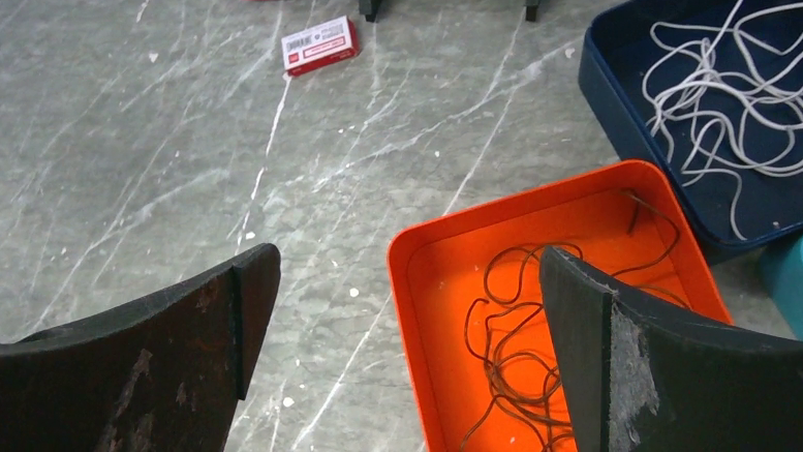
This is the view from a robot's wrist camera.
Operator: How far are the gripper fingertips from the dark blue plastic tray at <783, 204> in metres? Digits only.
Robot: 0.29
